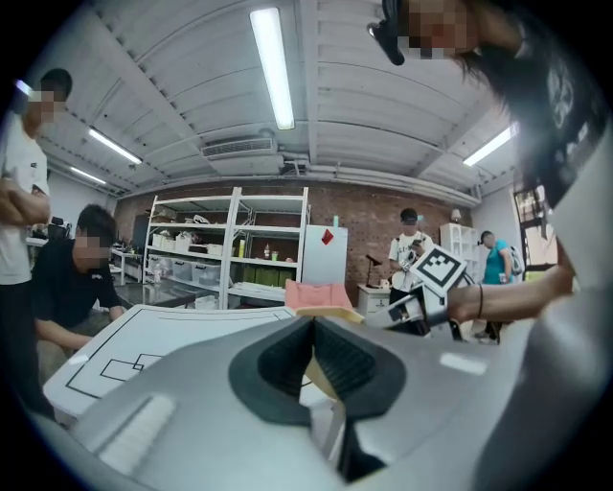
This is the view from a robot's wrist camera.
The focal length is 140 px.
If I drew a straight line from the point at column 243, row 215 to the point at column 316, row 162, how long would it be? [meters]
1.563 meters
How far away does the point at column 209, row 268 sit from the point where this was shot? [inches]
63.3 inches
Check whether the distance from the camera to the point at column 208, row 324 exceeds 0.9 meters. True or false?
false
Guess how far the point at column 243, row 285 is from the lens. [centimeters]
175.6 centimeters
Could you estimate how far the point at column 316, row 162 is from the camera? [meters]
2.337 meters
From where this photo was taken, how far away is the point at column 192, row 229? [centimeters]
202.1 centimeters
